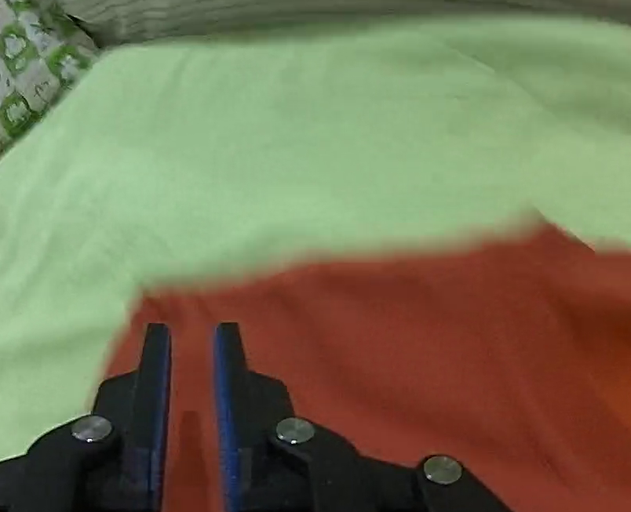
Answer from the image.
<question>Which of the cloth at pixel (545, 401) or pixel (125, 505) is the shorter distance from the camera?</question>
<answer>Pixel (125, 505) is nearer the lens.</answer>
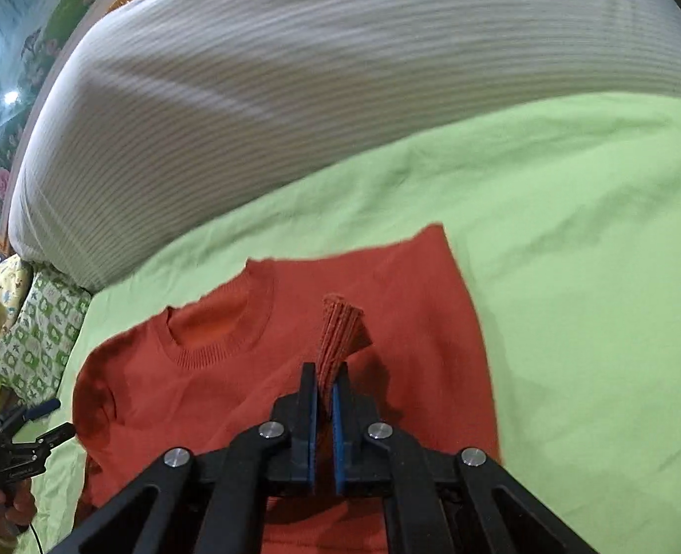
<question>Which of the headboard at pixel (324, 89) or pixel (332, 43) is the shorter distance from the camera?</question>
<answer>Pixel (332, 43) is nearer the lens.</answer>
